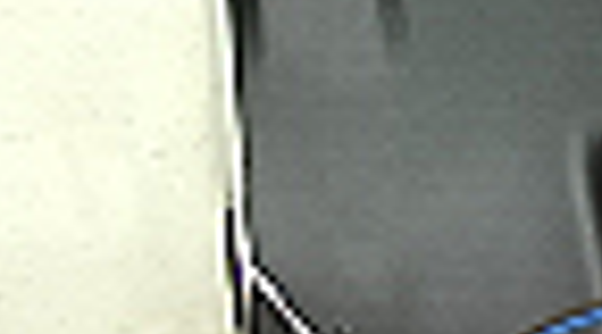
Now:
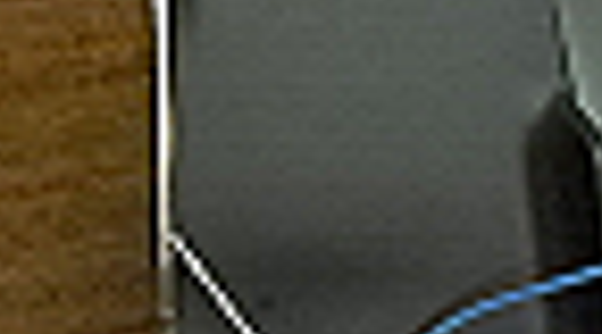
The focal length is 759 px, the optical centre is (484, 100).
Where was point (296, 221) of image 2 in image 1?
[369, 251]
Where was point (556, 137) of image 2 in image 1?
out of view
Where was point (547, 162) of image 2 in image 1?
out of view
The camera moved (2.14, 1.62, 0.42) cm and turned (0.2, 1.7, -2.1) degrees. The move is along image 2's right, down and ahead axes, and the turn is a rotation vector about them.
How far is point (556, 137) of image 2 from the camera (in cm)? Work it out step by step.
Match in image 1: out of view, so can't triangulate
Depth by eye: about 42.8 cm
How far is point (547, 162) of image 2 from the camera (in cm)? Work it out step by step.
Match in image 1: out of view, so can't triangulate
Depth by eye: about 42.3 cm
